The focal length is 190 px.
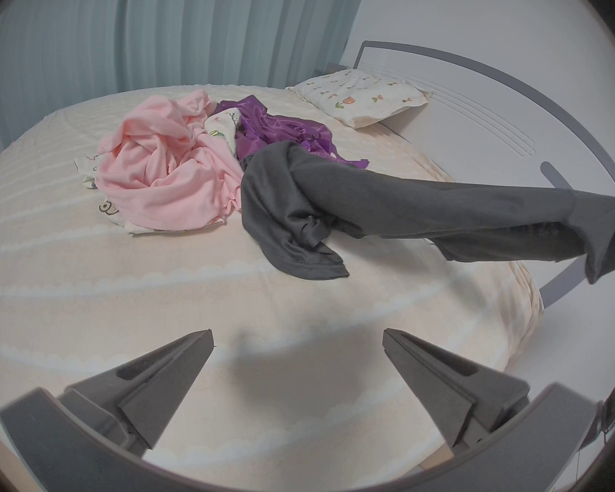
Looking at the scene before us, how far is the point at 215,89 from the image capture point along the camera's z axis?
0.665 metres

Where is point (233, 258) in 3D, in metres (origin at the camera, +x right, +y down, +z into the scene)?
(-0.078, 0.014, 0.187)

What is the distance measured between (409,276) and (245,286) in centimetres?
21.1

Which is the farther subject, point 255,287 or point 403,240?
point 403,240

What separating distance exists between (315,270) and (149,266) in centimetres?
17.7

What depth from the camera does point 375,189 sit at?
0.492ft

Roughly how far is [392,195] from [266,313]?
151 mm

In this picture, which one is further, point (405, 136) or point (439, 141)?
point (405, 136)

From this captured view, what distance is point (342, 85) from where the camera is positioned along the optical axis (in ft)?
2.298

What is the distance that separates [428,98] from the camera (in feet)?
1.758

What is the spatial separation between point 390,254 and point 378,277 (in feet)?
0.165

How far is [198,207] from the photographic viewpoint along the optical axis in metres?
0.176

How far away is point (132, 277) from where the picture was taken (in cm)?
13.9

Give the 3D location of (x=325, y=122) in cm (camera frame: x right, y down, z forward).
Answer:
(6.6, -41.9, 56.0)

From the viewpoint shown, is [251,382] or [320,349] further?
[320,349]

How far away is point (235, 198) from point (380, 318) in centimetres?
21.6

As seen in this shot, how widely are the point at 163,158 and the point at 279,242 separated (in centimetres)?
15.3

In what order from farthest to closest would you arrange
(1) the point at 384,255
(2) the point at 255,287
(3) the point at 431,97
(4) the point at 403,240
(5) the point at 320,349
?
(3) the point at 431,97 > (4) the point at 403,240 > (1) the point at 384,255 > (2) the point at 255,287 > (5) the point at 320,349

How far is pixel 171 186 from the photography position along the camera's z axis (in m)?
0.154

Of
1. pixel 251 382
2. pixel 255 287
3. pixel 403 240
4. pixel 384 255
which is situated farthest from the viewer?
pixel 403 240

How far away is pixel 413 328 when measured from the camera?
0.625 ft

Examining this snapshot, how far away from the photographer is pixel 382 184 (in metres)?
0.146

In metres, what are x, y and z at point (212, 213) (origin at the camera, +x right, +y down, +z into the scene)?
(-0.103, -0.036, 0.186)
